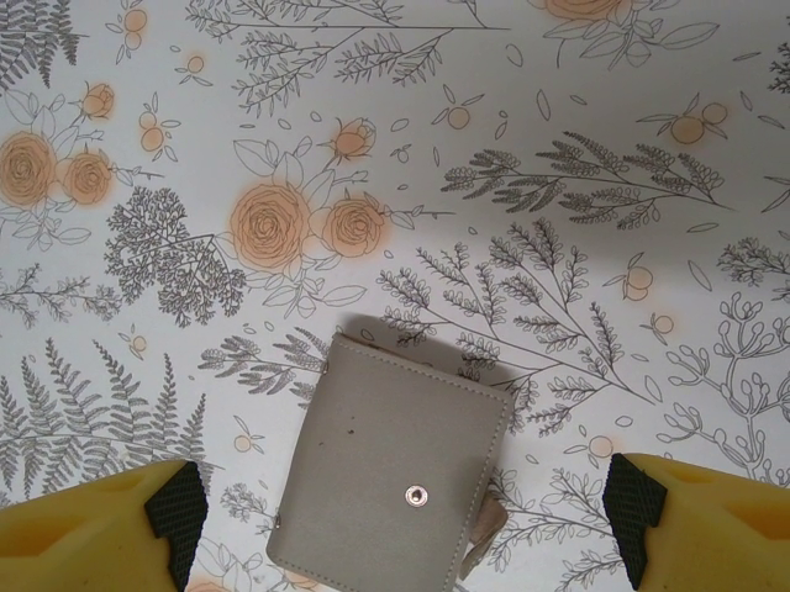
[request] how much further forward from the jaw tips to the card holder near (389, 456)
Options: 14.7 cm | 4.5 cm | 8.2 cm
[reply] 8.2 cm
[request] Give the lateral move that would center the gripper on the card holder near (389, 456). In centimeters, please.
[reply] 0.4 cm left
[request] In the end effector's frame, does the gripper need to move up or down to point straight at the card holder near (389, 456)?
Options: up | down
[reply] down
